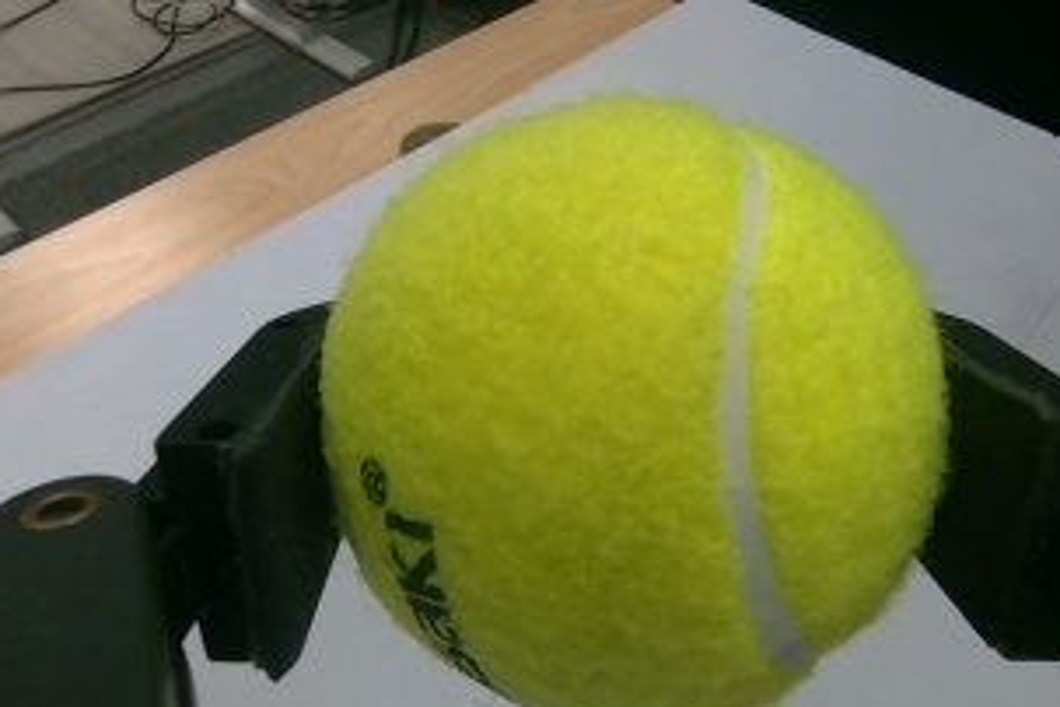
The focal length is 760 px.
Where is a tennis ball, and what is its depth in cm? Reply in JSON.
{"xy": [631, 372], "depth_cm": 5.0}
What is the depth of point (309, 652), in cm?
24.3
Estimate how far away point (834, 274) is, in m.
0.056
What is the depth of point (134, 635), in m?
0.057
